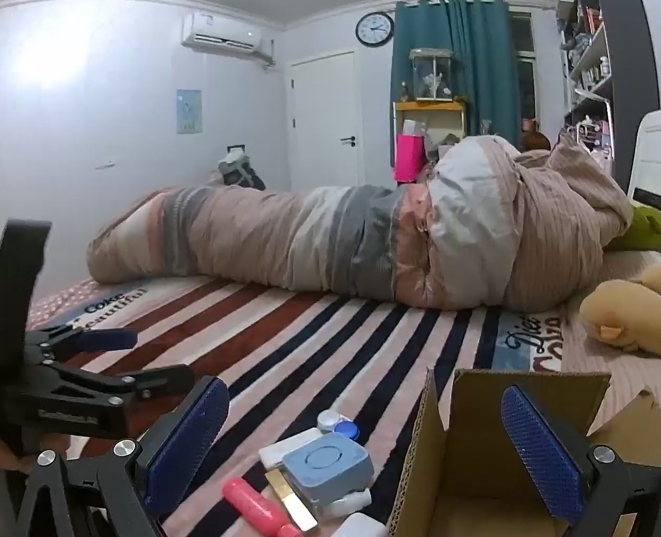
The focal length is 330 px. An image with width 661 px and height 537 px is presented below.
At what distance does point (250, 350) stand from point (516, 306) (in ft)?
1.81

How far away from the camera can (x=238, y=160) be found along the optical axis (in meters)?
2.56

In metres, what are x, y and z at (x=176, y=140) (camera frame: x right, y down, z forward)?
(-1.310, -1.088, 2.373)

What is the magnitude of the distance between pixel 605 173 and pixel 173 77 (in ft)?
9.67

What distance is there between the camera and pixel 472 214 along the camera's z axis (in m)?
0.54

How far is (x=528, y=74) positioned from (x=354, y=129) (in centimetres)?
183.7

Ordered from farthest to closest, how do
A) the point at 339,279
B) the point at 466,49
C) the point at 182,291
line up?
1. the point at 466,49
2. the point at 182,291
3. the point at 339,279

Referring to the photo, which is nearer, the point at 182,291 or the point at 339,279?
the point at 339,279

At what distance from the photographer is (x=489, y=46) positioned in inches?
83.21

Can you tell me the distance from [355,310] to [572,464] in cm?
64.8

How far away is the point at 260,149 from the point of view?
320.4 cm

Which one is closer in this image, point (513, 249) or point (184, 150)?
point (513, 249)

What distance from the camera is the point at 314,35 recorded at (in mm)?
2943

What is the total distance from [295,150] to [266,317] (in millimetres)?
3238

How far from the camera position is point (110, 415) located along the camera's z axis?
0.369ft

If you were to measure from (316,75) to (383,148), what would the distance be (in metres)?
1.16

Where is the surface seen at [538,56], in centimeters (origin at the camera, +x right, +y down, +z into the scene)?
(176.7, -195.2, 198.2)

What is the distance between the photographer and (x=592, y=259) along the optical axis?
46.8 cm

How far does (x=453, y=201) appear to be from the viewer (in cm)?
57.4

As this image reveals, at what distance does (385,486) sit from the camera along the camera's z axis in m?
0.29

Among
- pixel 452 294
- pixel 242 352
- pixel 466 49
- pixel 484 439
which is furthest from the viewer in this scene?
pixel 466 49

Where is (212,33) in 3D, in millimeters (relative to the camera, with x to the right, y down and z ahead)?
(-1127, -2148, 2252)

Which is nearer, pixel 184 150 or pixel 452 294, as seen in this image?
pixel 452 294
